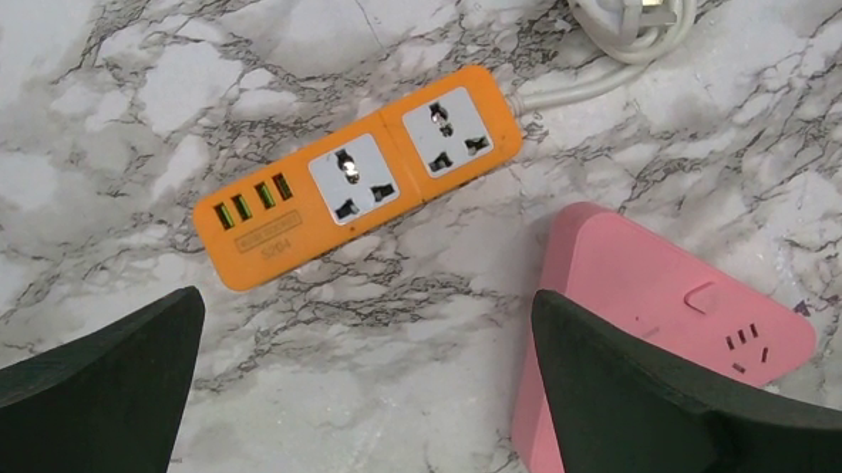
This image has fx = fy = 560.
- If the pink cube adapter is dragged toward the orange power strip, which side of the pink cube adapter leads, right or left?
- Left.
- Which side of the pink cube adapter, right or left in the camera view, faces away from the orange power strip?
- Right.
- Viewed upside down, would the pink cube adapter look higher in the photo than the orange power strip?
- Yes.
